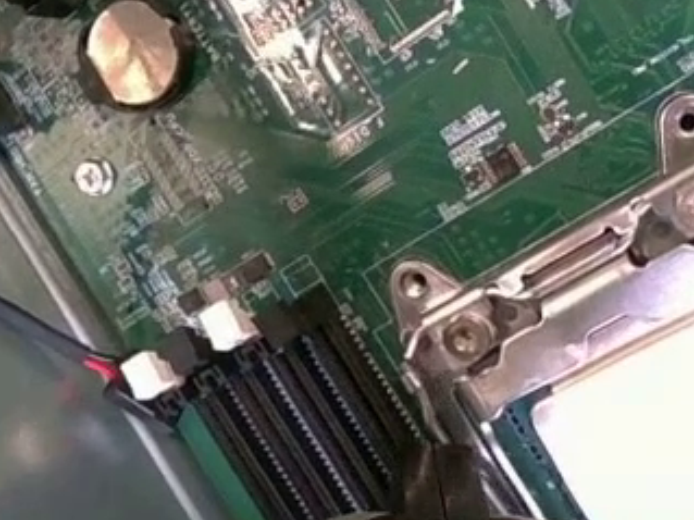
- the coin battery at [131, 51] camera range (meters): 0.164
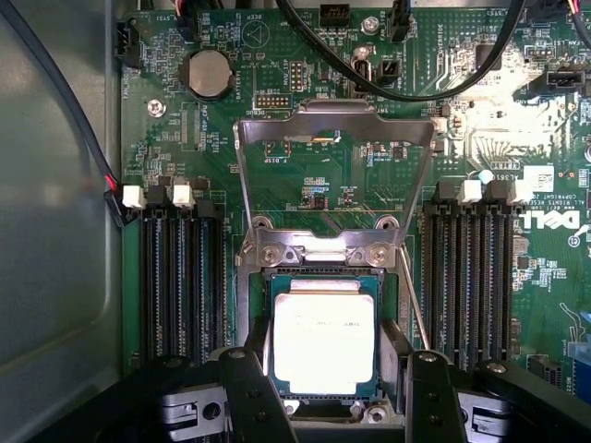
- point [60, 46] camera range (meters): 0.125
